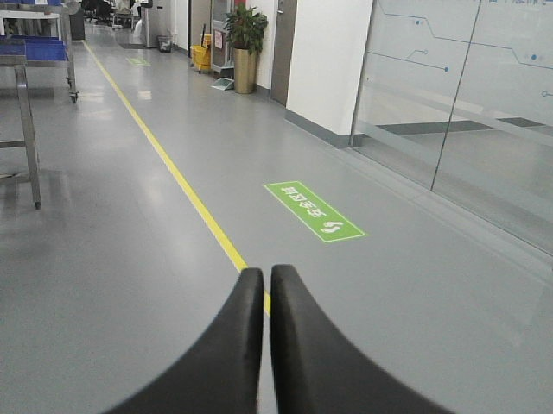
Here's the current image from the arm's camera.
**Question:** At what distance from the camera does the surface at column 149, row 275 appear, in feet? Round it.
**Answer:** 6

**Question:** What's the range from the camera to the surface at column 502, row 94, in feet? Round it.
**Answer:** 8

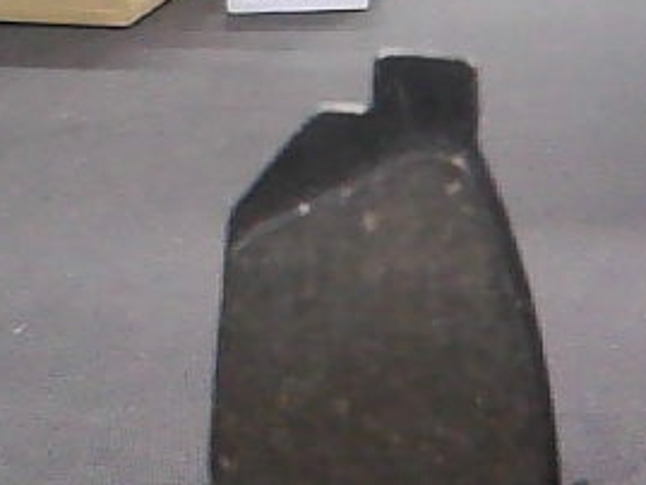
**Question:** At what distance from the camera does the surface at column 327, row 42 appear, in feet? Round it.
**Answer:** 3

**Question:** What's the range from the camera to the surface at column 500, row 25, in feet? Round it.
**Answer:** 3

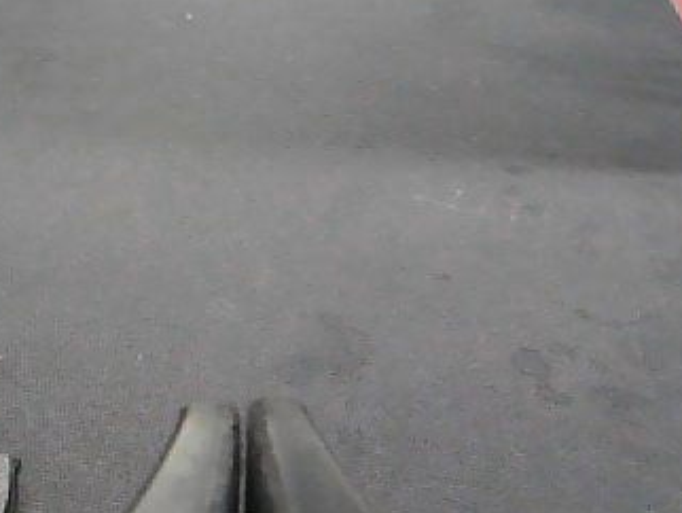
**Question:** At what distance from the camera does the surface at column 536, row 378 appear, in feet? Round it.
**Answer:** 2

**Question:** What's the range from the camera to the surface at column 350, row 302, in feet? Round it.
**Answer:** 2

